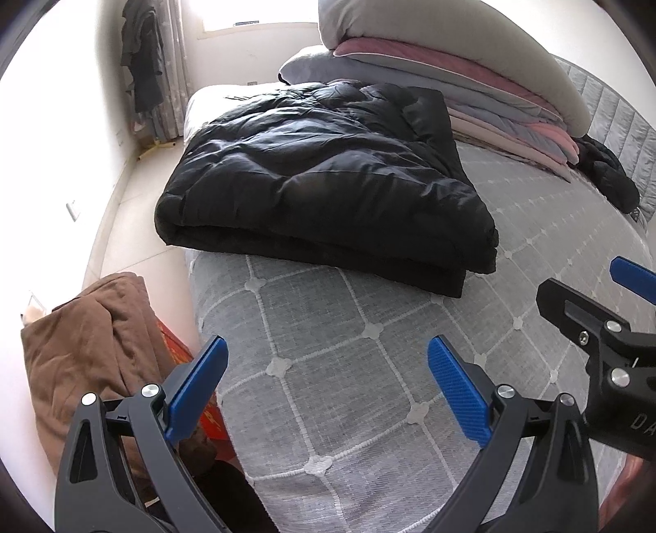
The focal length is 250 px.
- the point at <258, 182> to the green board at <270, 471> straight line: green board not found
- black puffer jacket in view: true
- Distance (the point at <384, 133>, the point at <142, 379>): 35.5 centimetres
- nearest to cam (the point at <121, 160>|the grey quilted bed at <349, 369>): the grey quilted bed at <349, 369>
